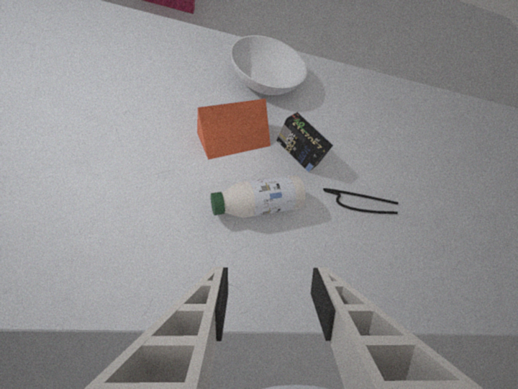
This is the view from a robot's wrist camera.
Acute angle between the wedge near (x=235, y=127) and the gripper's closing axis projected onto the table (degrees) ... 24
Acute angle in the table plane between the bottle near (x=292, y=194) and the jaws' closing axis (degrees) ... 16
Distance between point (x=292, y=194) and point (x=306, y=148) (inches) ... 3.8
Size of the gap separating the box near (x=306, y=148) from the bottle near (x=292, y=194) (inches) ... 2.0
